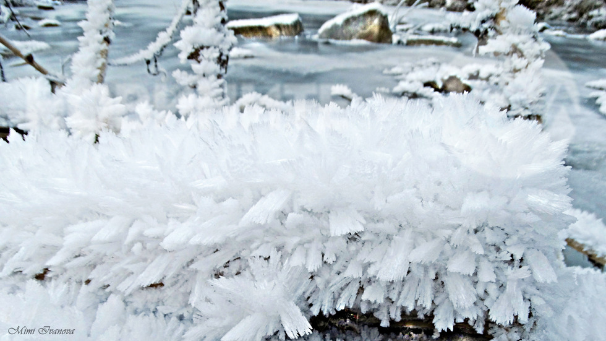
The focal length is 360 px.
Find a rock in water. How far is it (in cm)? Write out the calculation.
Location: (268, 26)
Endpoints: (227, 28), (302, 25)
Span in the image = √((302 - 227)² + (28 - 25)²) = 75 px
Real span ≈ 40.0 cm
Distance from the camera = focal length × real span / span in the image = 360 × 40.0 / 75 = 192.0 cm
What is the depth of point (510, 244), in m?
0.561
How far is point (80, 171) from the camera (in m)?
0.593
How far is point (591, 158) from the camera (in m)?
1.513
